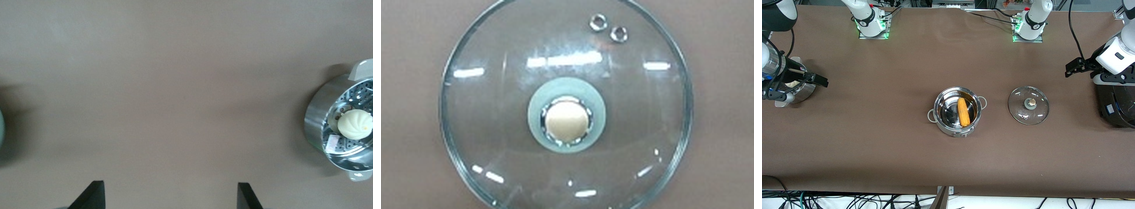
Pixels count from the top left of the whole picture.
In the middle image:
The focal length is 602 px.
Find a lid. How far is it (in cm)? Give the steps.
Position in the image: (569, 107)
Edge pixels: (440, 106), (691, 106)
Apparent size = 691 - 440 = 251 px
Real size ≈ 23.6 cm
Distance from the camera = focal length * real size / apparent size = 602 * 23.6 / 251 = 56.6 cm
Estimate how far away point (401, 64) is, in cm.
56.0
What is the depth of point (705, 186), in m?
0.58
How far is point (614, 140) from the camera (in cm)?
57.2
